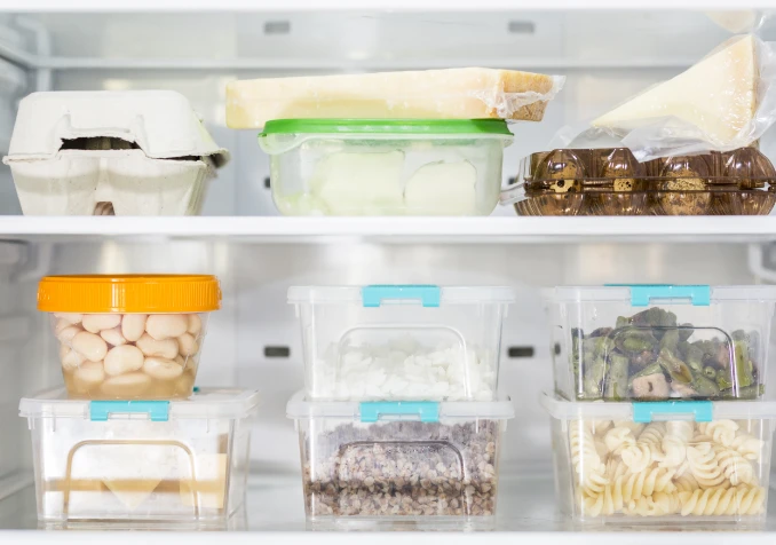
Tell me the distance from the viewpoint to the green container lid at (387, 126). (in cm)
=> 73.2cm
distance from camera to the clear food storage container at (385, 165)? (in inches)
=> 29.1in
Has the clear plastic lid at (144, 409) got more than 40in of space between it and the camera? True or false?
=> False
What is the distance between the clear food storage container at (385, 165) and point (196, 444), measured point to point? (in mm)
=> 185mm
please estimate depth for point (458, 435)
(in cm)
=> 73.9cm
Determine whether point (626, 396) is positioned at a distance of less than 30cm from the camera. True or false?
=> False
